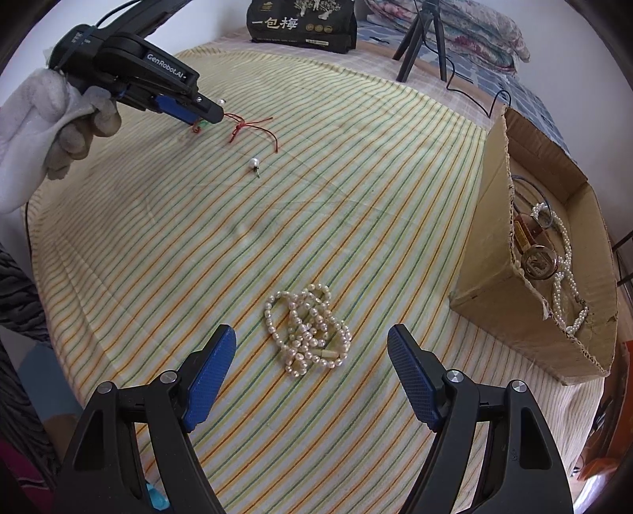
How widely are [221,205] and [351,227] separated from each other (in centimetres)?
9.4

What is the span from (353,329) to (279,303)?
44mm

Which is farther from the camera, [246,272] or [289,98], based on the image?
[289,98]

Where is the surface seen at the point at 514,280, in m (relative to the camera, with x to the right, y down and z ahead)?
(0.096, 0.008, 0.085)

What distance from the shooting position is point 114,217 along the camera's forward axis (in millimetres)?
162

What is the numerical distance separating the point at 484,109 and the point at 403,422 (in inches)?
18.38

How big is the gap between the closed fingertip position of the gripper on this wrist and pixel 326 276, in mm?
34

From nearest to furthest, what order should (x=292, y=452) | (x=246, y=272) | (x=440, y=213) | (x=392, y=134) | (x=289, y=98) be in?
(x=292, y=452) < (x=246, y=272) < (x=440, y=213) < (x=392, y=134) < (x=289, y=98)

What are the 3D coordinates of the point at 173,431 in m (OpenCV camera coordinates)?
(-0.037, 0.046, 0.046)

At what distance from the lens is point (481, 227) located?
0.14m

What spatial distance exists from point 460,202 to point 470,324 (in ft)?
0.33

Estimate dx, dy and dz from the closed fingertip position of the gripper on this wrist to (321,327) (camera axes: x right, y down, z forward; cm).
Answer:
(0.4, -0.1, 0.2)

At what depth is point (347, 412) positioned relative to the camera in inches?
4.45

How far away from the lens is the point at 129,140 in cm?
20.5

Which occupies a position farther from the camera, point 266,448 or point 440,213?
point 440,213

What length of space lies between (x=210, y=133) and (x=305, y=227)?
14.9cm

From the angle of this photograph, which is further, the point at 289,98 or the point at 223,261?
the point at 289,98

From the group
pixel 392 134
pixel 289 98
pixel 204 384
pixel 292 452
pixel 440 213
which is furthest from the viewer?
pixel 289 98

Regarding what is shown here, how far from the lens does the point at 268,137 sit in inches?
7.75

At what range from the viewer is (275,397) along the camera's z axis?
11.6 centimetres

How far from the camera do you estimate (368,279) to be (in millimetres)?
145

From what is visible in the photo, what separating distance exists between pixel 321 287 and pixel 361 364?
0.05 meters

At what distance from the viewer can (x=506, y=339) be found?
0.12m

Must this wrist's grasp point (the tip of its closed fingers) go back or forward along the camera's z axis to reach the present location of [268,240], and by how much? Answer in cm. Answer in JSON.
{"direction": "forward", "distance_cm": 2.5}

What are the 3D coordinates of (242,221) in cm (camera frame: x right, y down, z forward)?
(-4.7, -2.8, 16.0)

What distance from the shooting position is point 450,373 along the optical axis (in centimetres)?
7.0

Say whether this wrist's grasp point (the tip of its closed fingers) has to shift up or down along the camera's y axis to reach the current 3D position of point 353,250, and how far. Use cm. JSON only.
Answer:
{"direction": "up", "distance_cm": 4.4}
